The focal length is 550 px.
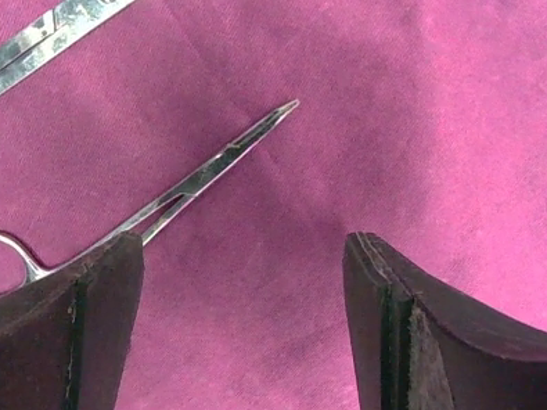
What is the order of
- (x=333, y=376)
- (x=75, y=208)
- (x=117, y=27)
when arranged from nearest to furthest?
1. (x=117, y=27)
2. (x=75, y=208)
3. (x=333, y=376)

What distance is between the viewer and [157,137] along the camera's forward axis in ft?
0.508

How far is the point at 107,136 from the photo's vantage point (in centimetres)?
15.5

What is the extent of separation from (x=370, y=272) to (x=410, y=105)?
0.173 feet

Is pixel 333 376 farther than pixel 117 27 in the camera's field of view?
Yes

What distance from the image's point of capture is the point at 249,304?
176 mm

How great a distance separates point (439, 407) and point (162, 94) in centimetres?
10.8

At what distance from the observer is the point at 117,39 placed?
144 mm

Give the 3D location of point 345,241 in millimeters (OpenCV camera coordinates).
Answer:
(20, 10, 156)

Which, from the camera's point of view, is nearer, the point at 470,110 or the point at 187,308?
the point at 470,110

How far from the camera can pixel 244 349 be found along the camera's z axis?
0.601 ft

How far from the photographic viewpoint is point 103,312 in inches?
4.43

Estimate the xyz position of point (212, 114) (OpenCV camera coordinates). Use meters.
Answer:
(-0.017, -0.025, 0.151)

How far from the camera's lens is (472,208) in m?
0.158

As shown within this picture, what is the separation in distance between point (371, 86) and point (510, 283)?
7.5 cm

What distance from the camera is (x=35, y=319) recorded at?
0.084 meters

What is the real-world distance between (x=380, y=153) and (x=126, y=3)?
7.9 cm

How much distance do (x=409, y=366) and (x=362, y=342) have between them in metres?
0.039

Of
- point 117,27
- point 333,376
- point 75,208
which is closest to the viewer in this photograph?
point 117,27

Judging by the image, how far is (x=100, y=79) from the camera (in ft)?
0.488

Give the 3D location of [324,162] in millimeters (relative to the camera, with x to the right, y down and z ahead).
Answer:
(15, -12, 155)

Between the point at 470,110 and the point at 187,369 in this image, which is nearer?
the point at 470,110

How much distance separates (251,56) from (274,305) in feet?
0.257
